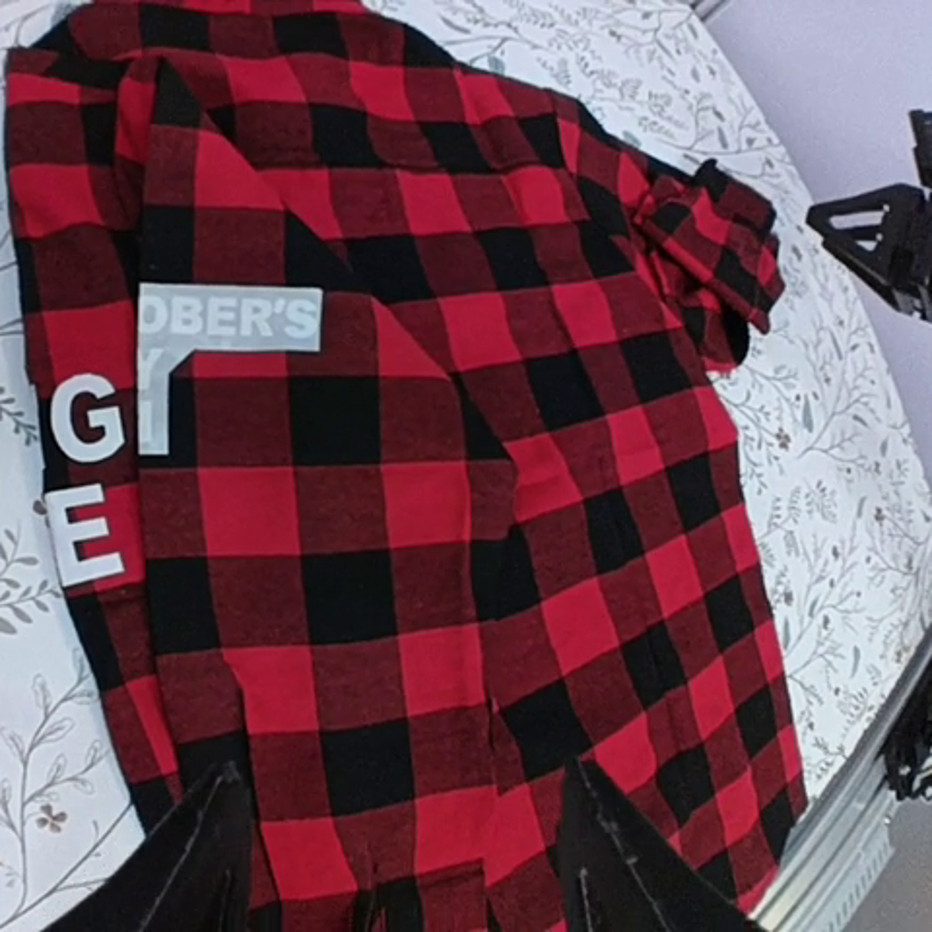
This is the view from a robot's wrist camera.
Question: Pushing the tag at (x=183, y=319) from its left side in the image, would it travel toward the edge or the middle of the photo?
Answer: The middle.

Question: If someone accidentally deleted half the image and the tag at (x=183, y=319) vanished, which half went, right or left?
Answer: Left.

